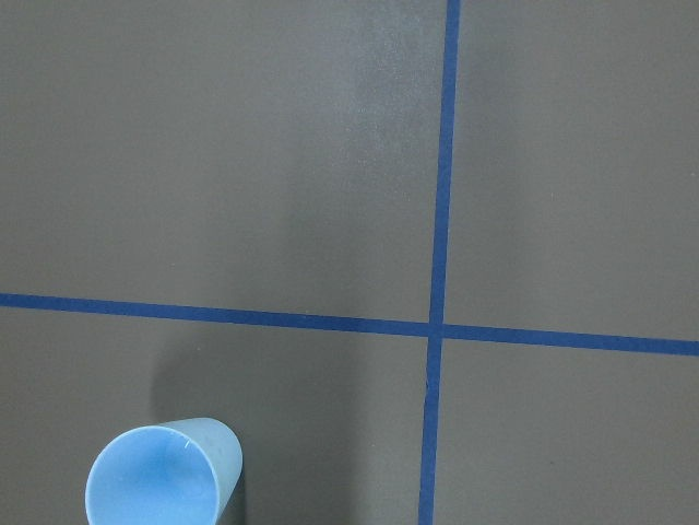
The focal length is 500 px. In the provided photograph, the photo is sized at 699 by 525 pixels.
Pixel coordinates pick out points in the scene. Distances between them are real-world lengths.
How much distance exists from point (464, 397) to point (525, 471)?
64 millimetres

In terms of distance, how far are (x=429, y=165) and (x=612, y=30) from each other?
6.59 inches

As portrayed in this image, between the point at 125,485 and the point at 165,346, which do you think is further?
the point at 165,346

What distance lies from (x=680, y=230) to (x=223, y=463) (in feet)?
1.128

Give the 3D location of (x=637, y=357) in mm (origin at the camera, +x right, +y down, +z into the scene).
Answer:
(198, 66, 346)

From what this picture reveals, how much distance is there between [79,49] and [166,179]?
13.1 centimetres

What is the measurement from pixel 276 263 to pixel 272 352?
6.5cm

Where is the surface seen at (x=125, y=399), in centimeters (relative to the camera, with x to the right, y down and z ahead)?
(-16.4, 10.1, 36.7)

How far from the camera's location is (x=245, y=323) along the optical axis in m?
0.366

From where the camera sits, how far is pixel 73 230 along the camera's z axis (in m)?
0.382

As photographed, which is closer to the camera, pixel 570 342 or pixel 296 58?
pixel 570 342

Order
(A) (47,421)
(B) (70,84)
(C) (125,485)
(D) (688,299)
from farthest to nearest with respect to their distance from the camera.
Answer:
(B) (70,84), (A) (47,421), (D) (688,299), (C) (125,485)

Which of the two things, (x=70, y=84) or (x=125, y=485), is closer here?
(x=125, y=485)

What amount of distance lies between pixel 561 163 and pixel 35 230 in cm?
39.6

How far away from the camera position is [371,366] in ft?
1.171

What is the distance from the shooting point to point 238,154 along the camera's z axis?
1.244 ft

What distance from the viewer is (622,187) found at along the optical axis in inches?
14.07

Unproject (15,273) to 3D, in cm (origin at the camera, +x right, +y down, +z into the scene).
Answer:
(-25.4, 1.0, 38.2)

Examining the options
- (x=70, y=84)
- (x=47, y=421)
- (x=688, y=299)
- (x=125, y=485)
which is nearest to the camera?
(x=125, y=485)

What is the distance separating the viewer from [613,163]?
35.9cm

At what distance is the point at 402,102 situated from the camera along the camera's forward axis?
374 mm

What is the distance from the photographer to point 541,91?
1.208 ft

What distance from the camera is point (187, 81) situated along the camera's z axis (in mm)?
388
